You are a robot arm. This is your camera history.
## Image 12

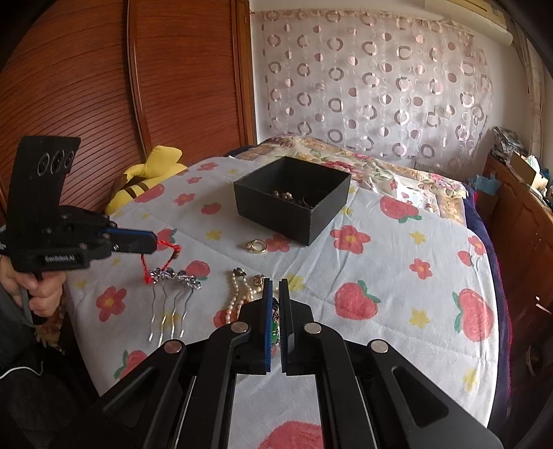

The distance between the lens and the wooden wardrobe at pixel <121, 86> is 54.5 cm.
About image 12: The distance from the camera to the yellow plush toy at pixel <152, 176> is 67.2 cm.
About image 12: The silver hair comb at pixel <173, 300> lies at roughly 21.1 cm from the camera.
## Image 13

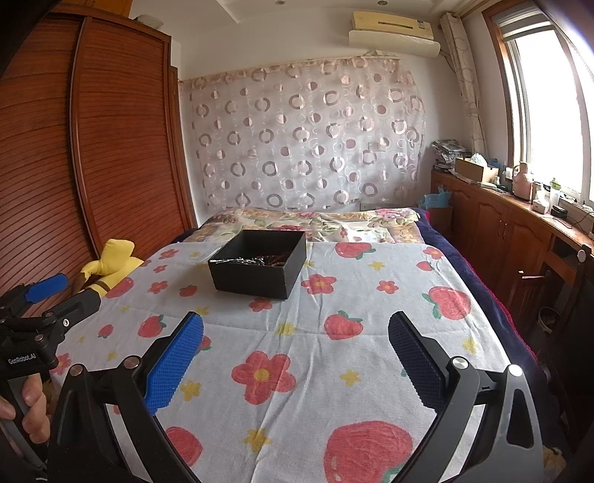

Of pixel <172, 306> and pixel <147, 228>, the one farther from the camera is pixel <147, 228>.
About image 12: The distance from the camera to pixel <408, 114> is 141.0 cm.
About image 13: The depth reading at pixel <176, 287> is 38.0 cm.
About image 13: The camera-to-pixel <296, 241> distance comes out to 41.6 cm.
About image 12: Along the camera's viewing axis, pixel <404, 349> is 15.4 cm out.
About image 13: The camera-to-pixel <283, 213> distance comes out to 154.8 cm.
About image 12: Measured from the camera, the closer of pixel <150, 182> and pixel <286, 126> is pixel <150, 182>.
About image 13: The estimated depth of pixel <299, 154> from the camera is 200.9 cm.
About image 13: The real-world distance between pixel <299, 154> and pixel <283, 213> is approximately 79.7 cm.
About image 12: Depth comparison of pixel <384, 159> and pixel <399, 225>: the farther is pixel <384, 159>.
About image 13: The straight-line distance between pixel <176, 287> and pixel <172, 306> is 6.1 cm.
